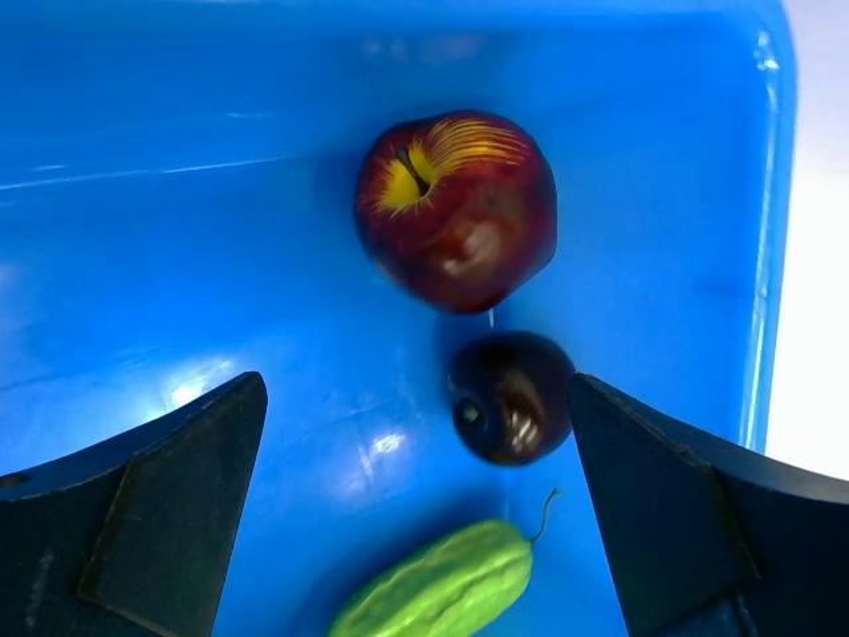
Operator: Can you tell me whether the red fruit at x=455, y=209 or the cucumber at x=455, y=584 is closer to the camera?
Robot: The red fruit is closer to the camera.
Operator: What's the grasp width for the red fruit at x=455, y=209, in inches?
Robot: The red fruit at x=455, y=209: about 3.0 in.
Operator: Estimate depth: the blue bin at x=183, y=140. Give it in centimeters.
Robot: Its depth is about 19.0 cm.
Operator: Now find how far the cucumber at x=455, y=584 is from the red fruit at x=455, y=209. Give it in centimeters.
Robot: Estimated: 18.1 cm.
